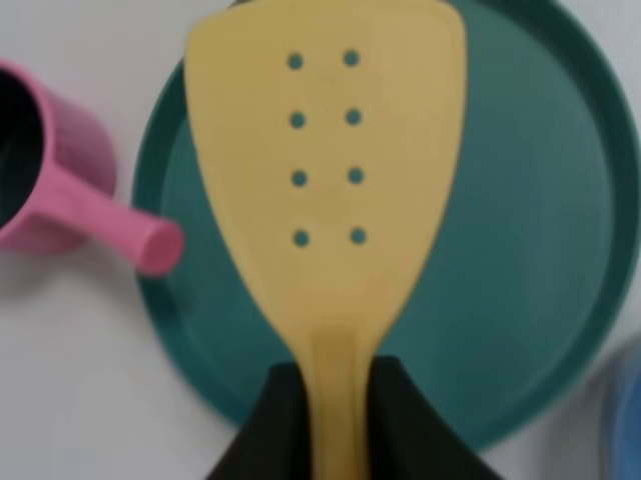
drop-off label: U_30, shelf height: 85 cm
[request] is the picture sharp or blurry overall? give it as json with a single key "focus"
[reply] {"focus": "blurry"}
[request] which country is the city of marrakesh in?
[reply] morocco
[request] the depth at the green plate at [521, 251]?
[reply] 28.0 centimeters
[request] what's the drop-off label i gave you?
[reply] the drop-off label is U_30.
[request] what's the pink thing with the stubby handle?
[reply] it looks like a pink toy cup or little pot with a handle.
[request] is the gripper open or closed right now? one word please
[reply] closed
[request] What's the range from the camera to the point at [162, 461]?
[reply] 31.5 centimeters
